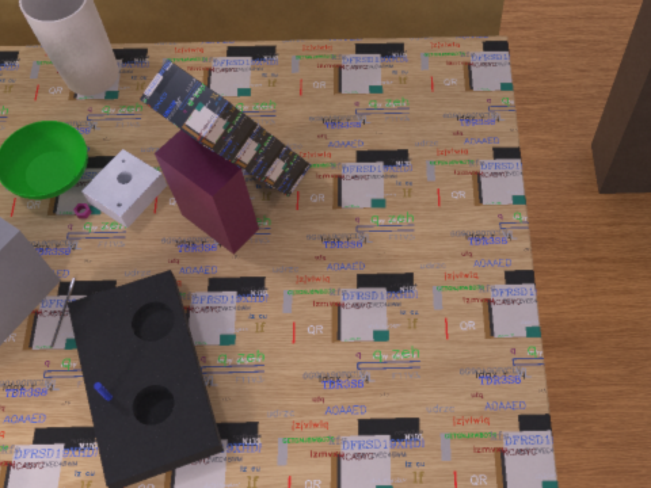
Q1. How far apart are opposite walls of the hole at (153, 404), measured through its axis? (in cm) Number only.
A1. 4.2

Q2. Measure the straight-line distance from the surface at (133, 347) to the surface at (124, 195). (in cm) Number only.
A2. 18.5

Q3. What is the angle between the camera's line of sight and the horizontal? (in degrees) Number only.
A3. 62

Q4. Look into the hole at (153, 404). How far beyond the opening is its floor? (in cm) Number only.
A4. 2.0

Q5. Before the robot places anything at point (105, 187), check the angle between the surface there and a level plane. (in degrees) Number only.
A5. 0

